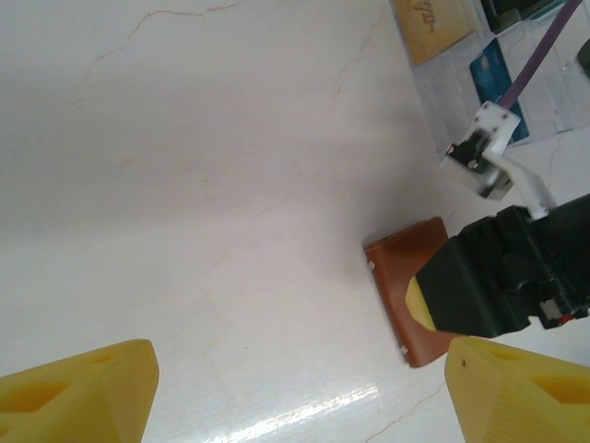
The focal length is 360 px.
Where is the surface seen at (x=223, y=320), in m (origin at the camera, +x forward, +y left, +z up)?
(0.251, 0.050, -0.069)

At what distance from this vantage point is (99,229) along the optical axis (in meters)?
0.231

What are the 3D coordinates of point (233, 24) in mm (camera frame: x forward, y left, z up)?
(287, 49, 156)

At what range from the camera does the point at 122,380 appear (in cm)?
7.7

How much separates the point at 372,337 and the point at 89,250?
21.6cm

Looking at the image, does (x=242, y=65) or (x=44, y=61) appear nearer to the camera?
(x=44, y=61)

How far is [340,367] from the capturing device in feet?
0.910

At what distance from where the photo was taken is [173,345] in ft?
0.778

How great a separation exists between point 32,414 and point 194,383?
0.196 metres

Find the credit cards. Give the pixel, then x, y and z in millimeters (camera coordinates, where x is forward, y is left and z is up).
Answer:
(495, 76), at (307, -171, 124)

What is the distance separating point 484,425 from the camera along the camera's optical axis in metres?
0.076

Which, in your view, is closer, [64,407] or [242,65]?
[64,407]

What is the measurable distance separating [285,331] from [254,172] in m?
0.121

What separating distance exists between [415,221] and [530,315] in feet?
0.462

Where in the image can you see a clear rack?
(553, 101)

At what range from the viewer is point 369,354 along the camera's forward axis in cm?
28.8

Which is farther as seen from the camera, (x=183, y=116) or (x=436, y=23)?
(x=436, y=23)

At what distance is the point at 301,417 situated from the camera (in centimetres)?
26.1

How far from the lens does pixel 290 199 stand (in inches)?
11.14
